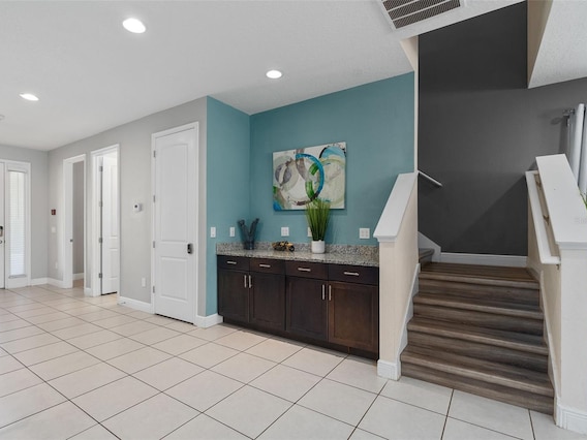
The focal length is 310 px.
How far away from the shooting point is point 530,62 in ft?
12.2

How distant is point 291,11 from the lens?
227cm

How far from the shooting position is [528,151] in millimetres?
4017

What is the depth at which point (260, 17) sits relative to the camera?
2316 mm

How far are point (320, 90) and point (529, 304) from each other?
2.95 meters

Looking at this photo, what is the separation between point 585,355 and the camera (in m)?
2.02

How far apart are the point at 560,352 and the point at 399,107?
2451 millimetres

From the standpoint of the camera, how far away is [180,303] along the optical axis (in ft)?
13.0

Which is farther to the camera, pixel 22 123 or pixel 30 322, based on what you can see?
pixel 22 123

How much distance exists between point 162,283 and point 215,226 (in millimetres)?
1155

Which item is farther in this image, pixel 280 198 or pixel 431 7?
pixel 280 198

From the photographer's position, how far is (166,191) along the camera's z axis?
13.6 feet

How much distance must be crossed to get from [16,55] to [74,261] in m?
5.35

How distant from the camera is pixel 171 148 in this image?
4.10 m

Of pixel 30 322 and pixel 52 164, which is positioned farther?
pixel 52 164

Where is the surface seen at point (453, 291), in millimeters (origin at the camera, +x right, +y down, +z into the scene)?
(1539, 695, 3078)

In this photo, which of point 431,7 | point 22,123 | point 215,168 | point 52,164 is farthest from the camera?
point 52,164

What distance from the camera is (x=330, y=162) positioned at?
3.69 meters

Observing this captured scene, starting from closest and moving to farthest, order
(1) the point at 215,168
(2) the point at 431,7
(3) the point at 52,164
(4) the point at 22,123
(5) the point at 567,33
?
1. (2) the point at 431,7
2. (5) the point at 567,33
3. (1) the point at 215,168
4. (4) the point at 22,123
5. (3) the point at 52,164

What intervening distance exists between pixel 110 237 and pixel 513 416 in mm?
5778

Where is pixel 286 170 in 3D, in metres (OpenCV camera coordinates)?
(-0.09, -0.63, 4.02)

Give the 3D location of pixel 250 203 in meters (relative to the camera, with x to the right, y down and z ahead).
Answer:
(-0.61, -0.23, 4.36)

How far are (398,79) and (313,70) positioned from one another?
0.90m
